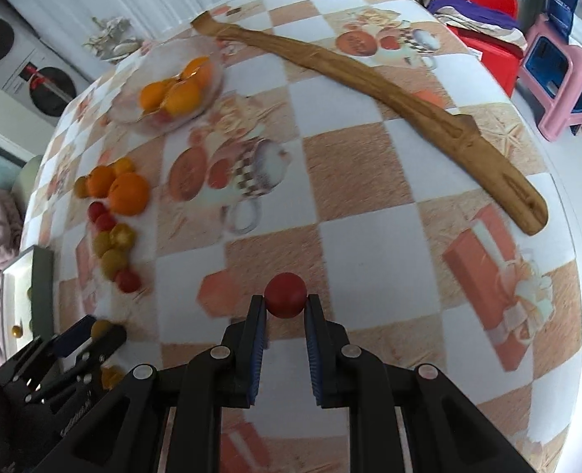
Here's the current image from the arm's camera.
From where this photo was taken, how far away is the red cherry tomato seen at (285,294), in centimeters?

11.3 cm

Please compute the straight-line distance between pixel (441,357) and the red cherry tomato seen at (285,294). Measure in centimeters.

9.7 cm

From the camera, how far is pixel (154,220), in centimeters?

19.1 cm

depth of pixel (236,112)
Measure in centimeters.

20.0 cm

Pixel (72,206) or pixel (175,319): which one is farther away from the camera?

pixel (72,206)

